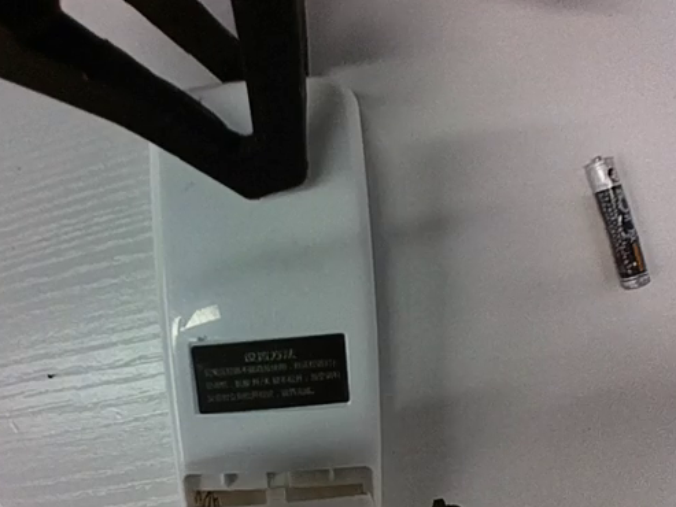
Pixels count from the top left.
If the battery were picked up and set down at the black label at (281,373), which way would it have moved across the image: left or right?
left
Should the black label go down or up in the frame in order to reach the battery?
up
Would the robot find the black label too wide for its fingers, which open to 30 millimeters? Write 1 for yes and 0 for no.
0
